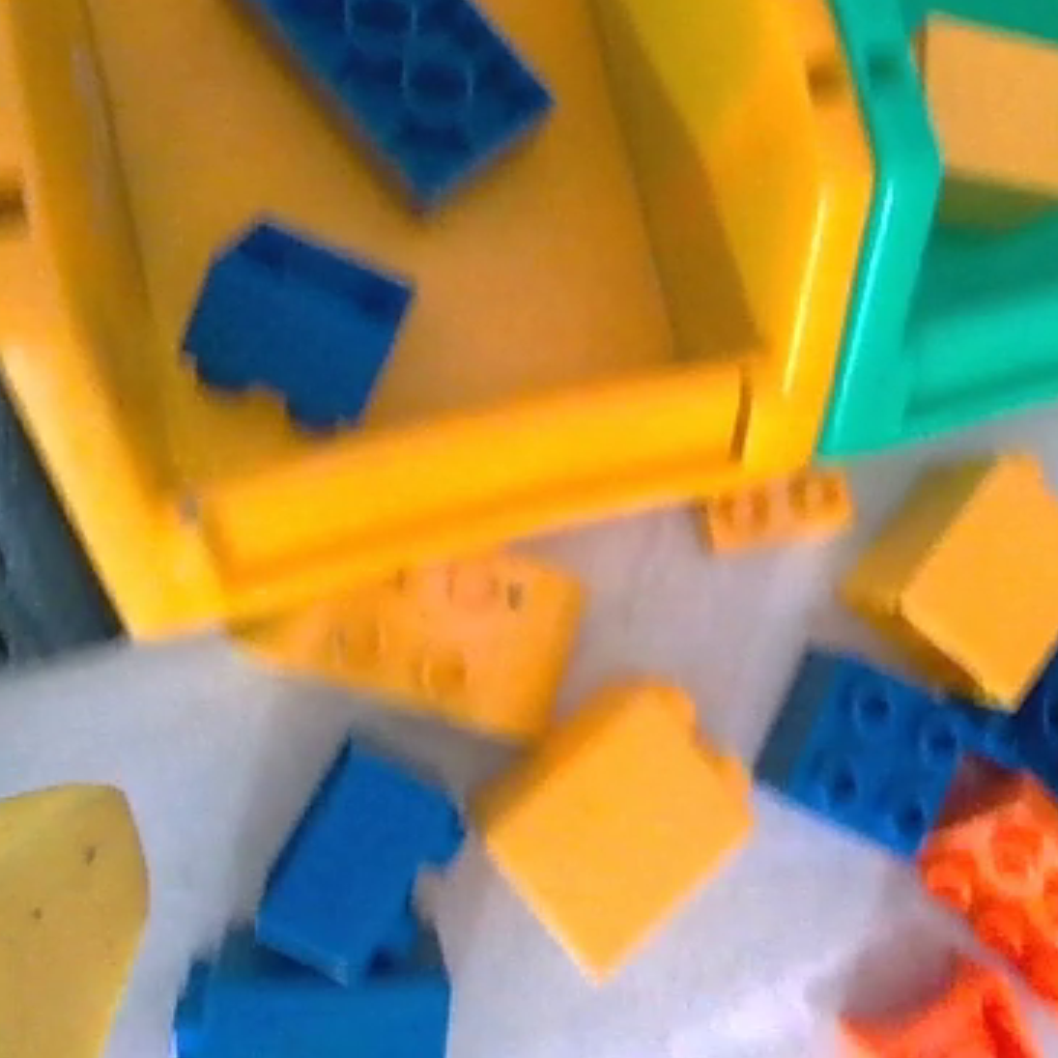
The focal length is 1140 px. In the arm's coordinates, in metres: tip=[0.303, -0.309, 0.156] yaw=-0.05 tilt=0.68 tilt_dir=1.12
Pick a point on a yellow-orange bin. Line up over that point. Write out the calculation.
Yellow-orange bin: at (471, 453)
Spot straight below the gripper: (464, 711)
Offset right in the picture ≈ -0.004 m
Offset up in the picture ≈ 0.043 m
Picture right, in the arm's axes = (cos(yaw), sin(yaw)) = (cos(-0.05), sin(-0.05)) = (0.999, -0.050)
Picture up, in the arm's axes = (-sin(yaw), cos(yaw)) = (0.050, 0.999)
Move = offset right × picture right + offset up × picture up = -0.004 × (0.999, -0.050) + 0.043 × (0.050, 0.999) = (-0.002, 0.043) m
New position = tip + move = (0.303, -0.309) + (-0.002, 0.043) = (0.301, -0.266) m
Length of the move = √((-0.002)² + 0.043²) = 0.043 m
Lined up before moving (within 0.02 m)? 0.043 ≥ 0.02, so no
